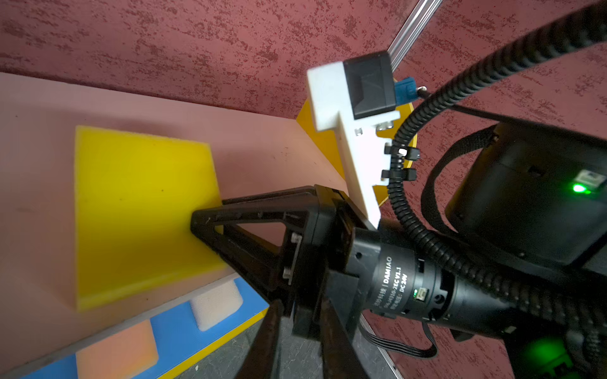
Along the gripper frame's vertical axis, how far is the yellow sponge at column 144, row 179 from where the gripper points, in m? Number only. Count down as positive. -0.036
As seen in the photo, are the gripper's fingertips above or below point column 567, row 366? above
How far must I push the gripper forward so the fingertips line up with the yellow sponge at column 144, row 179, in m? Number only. 0.054
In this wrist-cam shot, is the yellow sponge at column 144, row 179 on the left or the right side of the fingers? left
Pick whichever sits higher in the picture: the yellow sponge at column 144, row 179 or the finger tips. the yellow sponge at column 144, row 179
